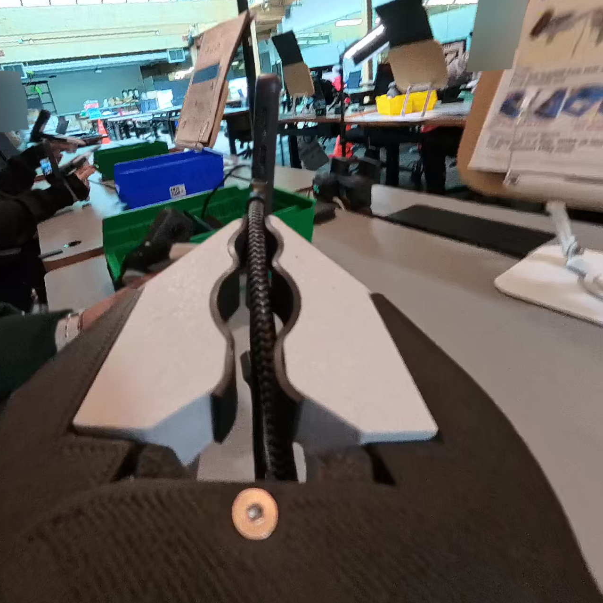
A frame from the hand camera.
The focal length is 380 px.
Say the depth of point (509, 264). Reply in plain English.
Point (509, 264) lies at roughly 55.1cm from the camera.
distance camera point (147, 393)
Reply in plain English.
Point (147, 393) has a depth from the camera of 7.0cm.
From the camera, how far is point (337, 576)? Reply in plain English.
Point (337, 576) appears at a camera distance of 5.0cm.
Of point (200, 312) and point (544, 385), which has the smaller depth? Reply in plain English.
For point (200, 312) versus point (544, 385), closer to the camera is point (200, 312).
Is it point (105, 380) or point (34, 526) that's closer to the camera? Reply in plain English.
Of point (34, 526) and point (105, 380), the one nearer the lens is point (34, 526).
Now find how far point (200, 312) is from point (147, 393). Reply in plain English.
The distance of point (147, 393) from point (200, 312) is about 2.3cm.
